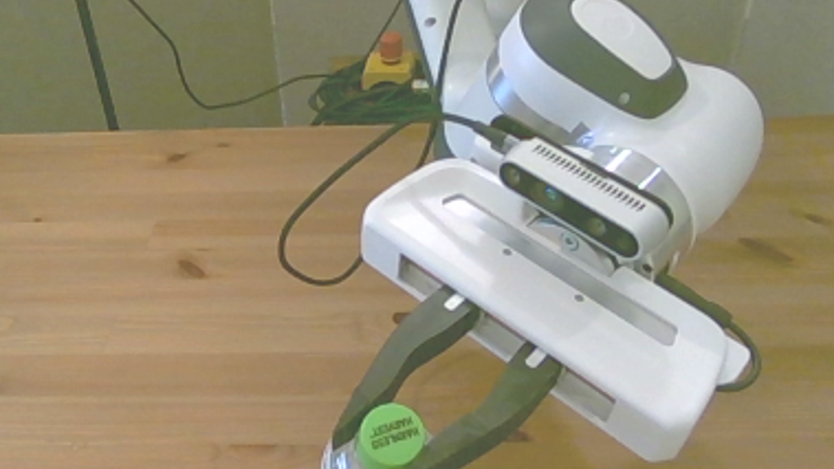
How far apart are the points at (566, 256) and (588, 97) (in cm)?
9.6
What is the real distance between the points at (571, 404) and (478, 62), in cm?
22.6
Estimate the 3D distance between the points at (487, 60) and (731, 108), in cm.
14.9
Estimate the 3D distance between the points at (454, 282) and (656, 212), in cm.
11.6
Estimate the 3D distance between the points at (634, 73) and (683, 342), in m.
0.15
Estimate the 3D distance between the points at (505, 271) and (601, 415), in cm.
8.4
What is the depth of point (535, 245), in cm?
46.2
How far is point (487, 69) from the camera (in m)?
0.54
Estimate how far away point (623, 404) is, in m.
0.39
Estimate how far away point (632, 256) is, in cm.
44.9
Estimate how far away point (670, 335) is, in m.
0.42
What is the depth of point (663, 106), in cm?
47.7
